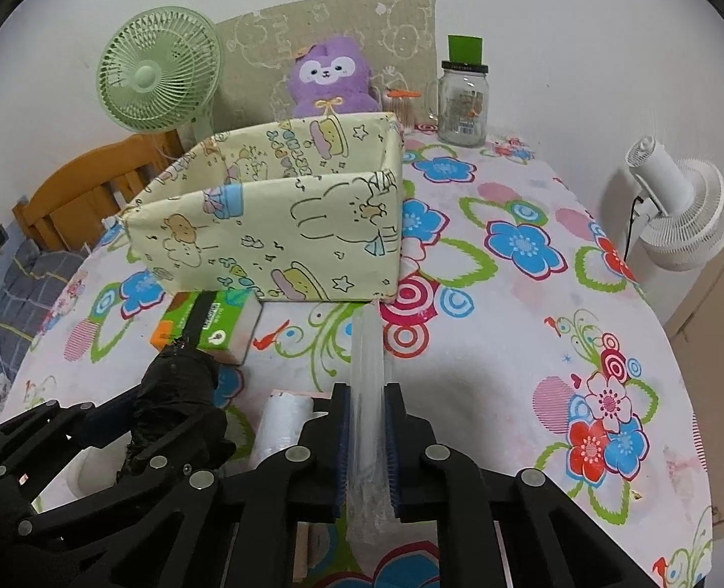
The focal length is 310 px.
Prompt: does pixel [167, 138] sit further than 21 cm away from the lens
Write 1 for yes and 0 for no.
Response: 1

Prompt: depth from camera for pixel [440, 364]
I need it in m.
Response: 0.180 m

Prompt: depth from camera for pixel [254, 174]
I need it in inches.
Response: 11.6 in

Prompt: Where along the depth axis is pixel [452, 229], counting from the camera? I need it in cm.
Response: 27.3 cm

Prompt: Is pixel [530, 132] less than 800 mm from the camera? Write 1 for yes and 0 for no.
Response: 1

